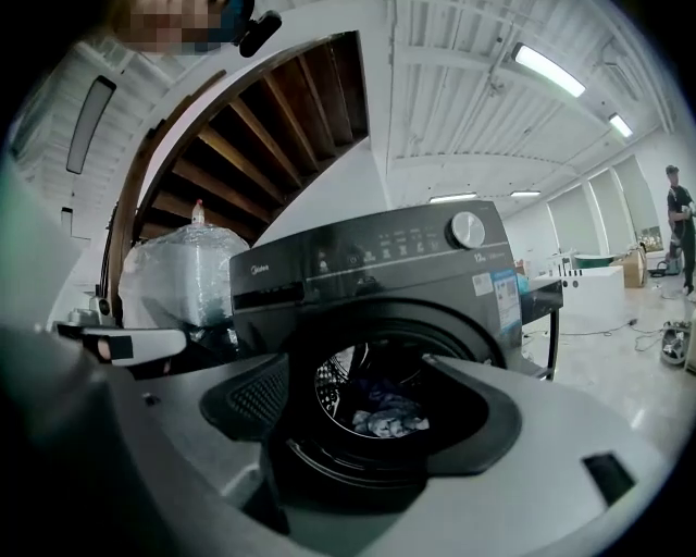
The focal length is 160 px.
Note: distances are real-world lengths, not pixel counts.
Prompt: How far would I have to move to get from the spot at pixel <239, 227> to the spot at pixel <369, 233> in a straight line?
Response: 178.9 cm

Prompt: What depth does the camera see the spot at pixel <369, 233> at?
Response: 25.8 cm

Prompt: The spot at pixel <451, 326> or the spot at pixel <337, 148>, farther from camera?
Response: The spot at pixel <337, 148>

